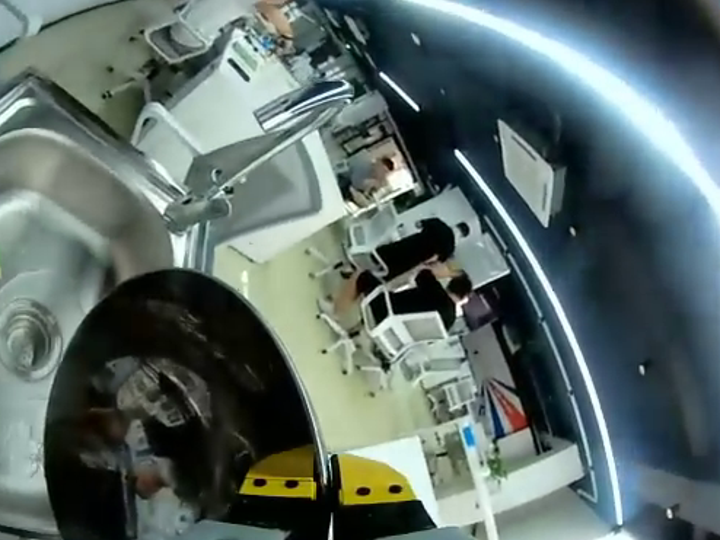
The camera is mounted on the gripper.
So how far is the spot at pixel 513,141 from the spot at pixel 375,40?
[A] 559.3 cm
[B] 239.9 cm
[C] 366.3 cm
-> [C] 366.3 cm
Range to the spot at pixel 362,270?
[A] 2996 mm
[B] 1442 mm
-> [A] 2996 mm
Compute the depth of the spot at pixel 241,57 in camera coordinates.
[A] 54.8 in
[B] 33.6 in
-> [A] 54.8 in
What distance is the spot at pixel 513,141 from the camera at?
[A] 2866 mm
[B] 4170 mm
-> [A] 2866 mm
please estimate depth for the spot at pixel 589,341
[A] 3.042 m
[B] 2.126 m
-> [A] 3.042 m
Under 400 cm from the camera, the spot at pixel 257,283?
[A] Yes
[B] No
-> [A] Yes
